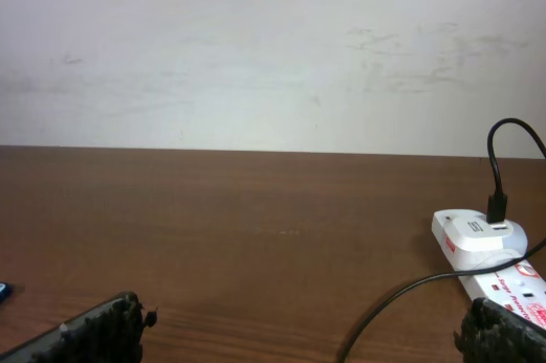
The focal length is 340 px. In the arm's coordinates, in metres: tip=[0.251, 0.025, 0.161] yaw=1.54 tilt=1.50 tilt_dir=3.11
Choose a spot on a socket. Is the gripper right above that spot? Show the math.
Socket: at (528, 294)
Going straight down, the gripper lands: below the picture
Error right in the picture ~ 0.181 m
Error up in the picture ~ 0.144 m
Picture right, in the arm's axes = (cos(yaw), sin(yaw)) = (cos(1.54), sin(1.54)) = (0.031, 1.000)
Picture up, in the arm's axes = (-sin(yaw), cos(yaw)) = (-1.000, 0.031)
Move = error right * picture right + error up * picture up = 0.181 * (0.031, 1.000) + 0.144 * (-1.000, 0.031) = (-0.138, 0.185) m
New position = tip + move = (0.251, 0.025) + (-0.138, 0.185) = (0.113, 0.210) m
Length of the move = sqrt((-0.138)**2 + 0.185**2) = 0.231 m
Lined up (within 0.02 m)? 0.231 >= 0.02, so no
